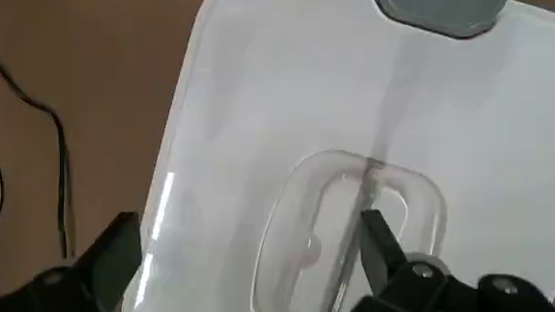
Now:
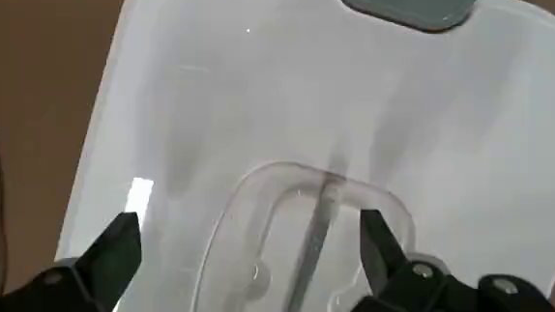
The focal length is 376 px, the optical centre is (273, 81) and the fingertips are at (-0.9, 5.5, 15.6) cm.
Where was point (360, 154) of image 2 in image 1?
[397, 142]
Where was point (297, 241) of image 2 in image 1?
[344, 218]
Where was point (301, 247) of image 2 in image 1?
[347, 223]
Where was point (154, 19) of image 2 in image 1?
[223, 33]
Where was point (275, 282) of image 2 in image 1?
[325, 252]
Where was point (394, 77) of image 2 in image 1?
[427, 78]
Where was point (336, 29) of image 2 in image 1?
[377, 37]
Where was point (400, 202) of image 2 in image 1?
[434, 184]
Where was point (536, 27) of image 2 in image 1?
out of view
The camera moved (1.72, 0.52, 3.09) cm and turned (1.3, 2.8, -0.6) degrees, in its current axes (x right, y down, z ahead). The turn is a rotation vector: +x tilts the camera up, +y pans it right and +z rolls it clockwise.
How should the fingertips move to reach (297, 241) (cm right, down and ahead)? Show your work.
In image 1: (344, 218)
Lens distortion: small
Without the rotation = (344, 218) rotated by (-1.3, -2.8, 0.6) degrees = (324, 227)
Disparity in x = 324 - 297 = 27 px
Pixels from centre = 324 - 273 = 51 px
Depth = (focal length * move right - pixels from centre * move ahead) / disparity = (376 * 1.72 - 51 * 3.09) / 27 = (646.72 - 157.59) / 27 = 489.13 / 27 = 18.1 cm
Right of the camera = (x - centre x) * depth / focal length = (297 - 273) * 18.1 / 376 = 1.2 cm
Down from the camera = (y - centre y) * depth / focal length = (241 - 81) * 18.1 / 376 = 7.7 cm
Offset = (right, down, depth) - fingertips = (1.2, 7.7, 18.1) - (-0.9, 5.5, 15.6) = (2.1, 2.2, 2.5) cm
Between the fingers? no
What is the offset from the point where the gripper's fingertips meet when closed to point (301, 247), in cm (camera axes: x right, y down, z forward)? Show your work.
In image 1: (347, 223)
Lens distortion: small
Without the rotation = (347, 223) rotated by (-1.3, -2.8, 0.6) degrees = (327, 232)
Disparity in x = 327 - 301 = 26 px
Pixels from centre = 327 - 273 = 54 px
Depth = (focal length * move right - pixels from centre * move ahead) / disparity = (376 * 1.72 - 54 * 3.09) / 26 = (646.72 - 166.86) / 26 = 479.86 / 26 = 18.5 cm
Right of the camera = (x - centre x) * depth / focal length = (301 - 273) * 18.5 / 376 = 1.4 cm
Down from the camera = (y - centre y) * depth / focal length = (247 - 81) * 18.5 / 376 = 8.2 cm
Offset = (right, down, depth) - fingertips = (1.4, 8.2, 18.5) - (-0.9, 5.5, 15.6) = (2.3, 2.7, 2.9) cm
Between the fingers? no
